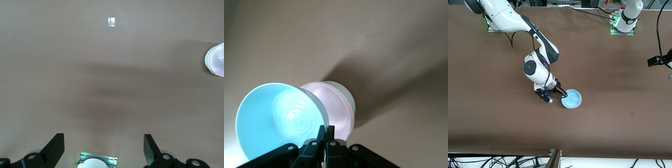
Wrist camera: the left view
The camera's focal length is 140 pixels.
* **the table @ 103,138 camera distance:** 68.2 cm
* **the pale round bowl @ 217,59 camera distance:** 47.4 cm
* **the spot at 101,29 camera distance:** 51.3 cm
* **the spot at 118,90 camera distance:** 58.9 cm
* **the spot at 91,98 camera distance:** 61.2 cm
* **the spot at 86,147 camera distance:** 71.2 cm
